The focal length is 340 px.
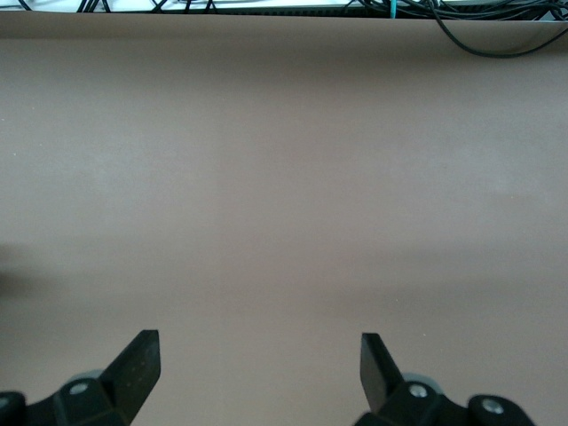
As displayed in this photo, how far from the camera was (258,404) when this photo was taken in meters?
0.590

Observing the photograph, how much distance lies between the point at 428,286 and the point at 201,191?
41.7 cm

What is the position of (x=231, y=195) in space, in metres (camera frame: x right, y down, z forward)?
(-0.091, -0.031, 0.568)

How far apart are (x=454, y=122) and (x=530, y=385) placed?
482 mm

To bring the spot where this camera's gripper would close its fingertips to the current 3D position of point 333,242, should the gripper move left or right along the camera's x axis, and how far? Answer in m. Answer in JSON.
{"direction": "right", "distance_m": 0.090}

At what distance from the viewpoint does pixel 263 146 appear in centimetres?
56.6

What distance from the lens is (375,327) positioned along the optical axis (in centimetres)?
58.9

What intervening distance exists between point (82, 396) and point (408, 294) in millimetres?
562

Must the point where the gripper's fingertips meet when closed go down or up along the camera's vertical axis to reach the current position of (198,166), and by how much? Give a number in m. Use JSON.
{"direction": "up", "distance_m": 0.139}

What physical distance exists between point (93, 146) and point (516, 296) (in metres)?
0.760

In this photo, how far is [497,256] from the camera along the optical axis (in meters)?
0.589

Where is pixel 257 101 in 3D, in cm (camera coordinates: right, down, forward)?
(-4.7, -18.5, 56.1)

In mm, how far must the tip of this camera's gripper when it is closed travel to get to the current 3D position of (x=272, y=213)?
413

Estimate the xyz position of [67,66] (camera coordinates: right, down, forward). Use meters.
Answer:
(-0.354, -0.239, 0.548)

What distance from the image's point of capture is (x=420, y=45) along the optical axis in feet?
1.853

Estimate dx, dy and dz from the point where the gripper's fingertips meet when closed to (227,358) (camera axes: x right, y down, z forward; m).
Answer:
(-0.089, 0.185, 0.420)

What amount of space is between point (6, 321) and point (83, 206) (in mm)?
234

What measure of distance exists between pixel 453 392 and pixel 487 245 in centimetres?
26.6

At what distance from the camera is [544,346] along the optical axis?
1.969 ft

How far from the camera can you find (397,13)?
22.45 inches

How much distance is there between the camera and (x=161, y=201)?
565mm

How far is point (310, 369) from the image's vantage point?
58.9cm
